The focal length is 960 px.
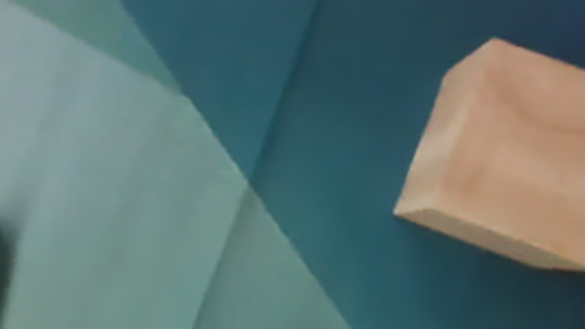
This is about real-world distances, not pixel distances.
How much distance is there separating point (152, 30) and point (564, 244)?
0.17 m

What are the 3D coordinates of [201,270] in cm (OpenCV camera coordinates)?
(-3.5, 4.0, 36.4)

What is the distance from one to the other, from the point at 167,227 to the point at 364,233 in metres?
0.07

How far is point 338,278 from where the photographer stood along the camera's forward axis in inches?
14.50

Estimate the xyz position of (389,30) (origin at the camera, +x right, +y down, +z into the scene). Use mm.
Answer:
(37, -51, 379)

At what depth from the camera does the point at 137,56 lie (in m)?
0.37

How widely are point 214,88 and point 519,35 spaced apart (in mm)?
119

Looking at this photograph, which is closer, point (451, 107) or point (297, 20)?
point (451, 107)

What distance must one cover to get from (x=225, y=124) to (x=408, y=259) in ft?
0.29

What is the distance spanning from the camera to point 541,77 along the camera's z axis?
320 mm

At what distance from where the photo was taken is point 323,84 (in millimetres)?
375

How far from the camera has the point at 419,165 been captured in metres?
0.36

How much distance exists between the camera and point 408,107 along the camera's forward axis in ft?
1.24

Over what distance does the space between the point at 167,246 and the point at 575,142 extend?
15.0cm

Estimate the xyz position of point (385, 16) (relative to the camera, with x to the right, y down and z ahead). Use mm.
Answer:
(35, -57, 379)

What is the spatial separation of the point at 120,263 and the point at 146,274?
11 millimetres

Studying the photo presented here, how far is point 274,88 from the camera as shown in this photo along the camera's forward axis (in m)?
0.37

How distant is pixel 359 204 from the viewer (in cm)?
37.2

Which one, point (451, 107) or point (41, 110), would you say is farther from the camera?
point (41, 110)

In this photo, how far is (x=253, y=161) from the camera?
0.37 meters

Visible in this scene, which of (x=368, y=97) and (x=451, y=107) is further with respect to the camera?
(x=368, y=97)
